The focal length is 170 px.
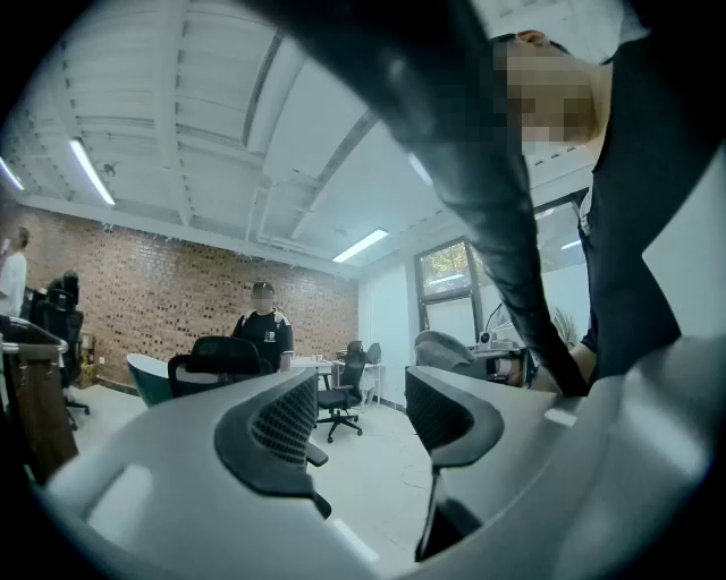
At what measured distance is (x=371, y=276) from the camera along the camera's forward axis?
3.541m

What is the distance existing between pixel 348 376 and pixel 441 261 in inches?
89.26

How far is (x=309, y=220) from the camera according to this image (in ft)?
7.316

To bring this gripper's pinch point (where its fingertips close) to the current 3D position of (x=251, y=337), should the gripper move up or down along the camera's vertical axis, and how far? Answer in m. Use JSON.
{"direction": "down", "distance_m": 0.356}

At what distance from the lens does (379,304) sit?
322.1 centimetres

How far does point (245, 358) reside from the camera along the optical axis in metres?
0.700

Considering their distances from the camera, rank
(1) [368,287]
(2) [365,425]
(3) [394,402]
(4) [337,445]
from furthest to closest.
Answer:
(1) [368,287], (3) [394,402], (2) [365,425], (4) [337,445]

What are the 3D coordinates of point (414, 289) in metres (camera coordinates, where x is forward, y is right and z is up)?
(2.826, 0.875, -0.021)

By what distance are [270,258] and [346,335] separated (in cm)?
209.0

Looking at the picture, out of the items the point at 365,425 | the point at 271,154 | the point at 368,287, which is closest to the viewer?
the point at 271,154

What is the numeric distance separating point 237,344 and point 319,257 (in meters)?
2.776

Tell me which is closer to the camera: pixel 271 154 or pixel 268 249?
pixel 271 154

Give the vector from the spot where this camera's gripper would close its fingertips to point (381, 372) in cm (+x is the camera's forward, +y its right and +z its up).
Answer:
(275.6, 32.8, -145.1)

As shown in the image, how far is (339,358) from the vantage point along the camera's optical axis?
10.310 ft

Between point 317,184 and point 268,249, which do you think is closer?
point 317,184

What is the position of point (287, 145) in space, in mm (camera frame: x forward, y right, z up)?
(1029, -580, 1103)

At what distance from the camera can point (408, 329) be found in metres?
2.565

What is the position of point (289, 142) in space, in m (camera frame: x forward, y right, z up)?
(1.004, -0.553, 1.110)

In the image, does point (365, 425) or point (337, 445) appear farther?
point (365, 425)

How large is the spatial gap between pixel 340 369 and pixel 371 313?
1234 millimetres

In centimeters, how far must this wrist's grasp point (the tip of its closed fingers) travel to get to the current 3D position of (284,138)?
157.2

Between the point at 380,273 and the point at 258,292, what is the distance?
2383 millimetres

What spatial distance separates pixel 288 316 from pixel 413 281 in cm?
223.8

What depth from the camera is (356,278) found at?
3848 mm

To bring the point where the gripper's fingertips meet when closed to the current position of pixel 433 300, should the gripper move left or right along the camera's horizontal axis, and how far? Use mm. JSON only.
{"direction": "right", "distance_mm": 1141}

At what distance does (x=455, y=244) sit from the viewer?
97.42 inches

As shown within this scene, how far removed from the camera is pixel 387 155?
1446 millimetres
